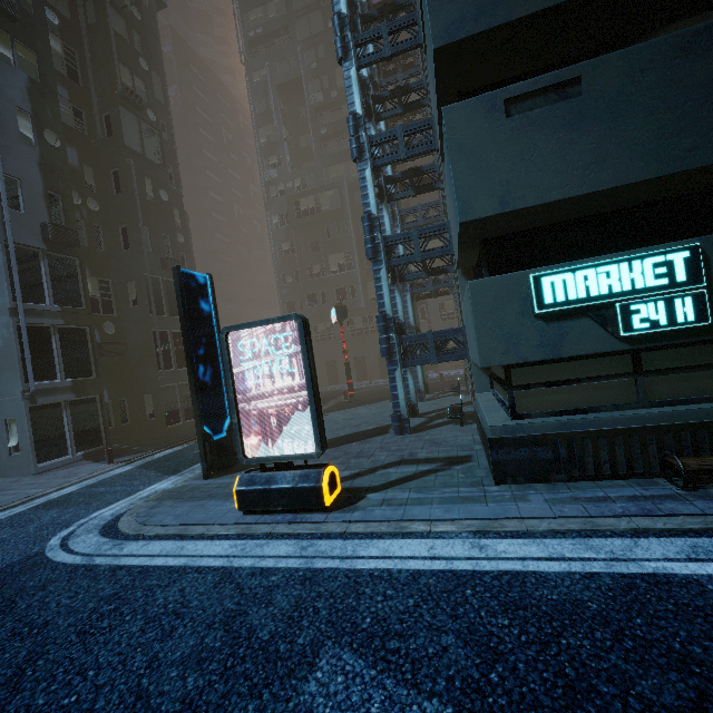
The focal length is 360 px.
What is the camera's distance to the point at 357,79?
10500mm

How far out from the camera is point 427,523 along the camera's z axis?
5.17 m

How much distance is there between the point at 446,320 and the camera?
111ft

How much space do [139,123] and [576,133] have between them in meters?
23.2

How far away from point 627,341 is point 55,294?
18.8 metres

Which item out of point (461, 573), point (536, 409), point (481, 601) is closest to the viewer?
point (481, 601)

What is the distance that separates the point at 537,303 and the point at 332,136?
3675cm

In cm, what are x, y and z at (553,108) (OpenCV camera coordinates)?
(312, -393, 565)

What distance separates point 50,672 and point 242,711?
2185 millimetres

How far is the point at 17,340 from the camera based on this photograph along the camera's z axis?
12.8 metres

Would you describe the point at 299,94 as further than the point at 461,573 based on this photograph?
Yes

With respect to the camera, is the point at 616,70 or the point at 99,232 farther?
the point at 99,232

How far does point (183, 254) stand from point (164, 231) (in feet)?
12.1

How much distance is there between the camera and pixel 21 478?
1255cm

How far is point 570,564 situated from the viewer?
12.6 ft

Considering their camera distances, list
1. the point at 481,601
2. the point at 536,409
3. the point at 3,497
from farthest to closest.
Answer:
the point at 3,497 → the point at 536,409 → the point at 481,601

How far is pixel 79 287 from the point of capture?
15.5 meters

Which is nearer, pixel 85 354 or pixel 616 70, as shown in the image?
pixel 616 70

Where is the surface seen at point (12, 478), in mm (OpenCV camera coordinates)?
(-12322, 4374, 12781)

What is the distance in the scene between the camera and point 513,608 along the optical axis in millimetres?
3350

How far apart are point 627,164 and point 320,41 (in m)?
41.3

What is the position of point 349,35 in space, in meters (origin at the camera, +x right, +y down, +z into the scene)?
(-0.21, -9.48, 10.52)

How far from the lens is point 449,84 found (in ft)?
22.9
